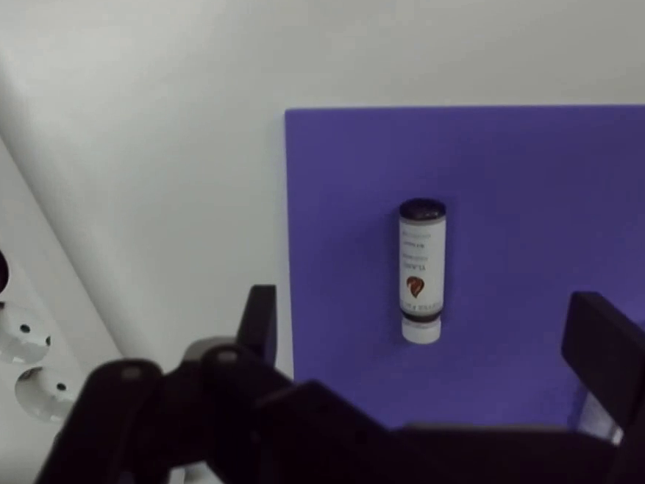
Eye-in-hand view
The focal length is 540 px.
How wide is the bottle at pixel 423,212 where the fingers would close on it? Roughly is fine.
1 inch
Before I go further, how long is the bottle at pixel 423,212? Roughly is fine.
3 inches
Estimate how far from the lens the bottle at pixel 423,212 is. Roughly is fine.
11 inches
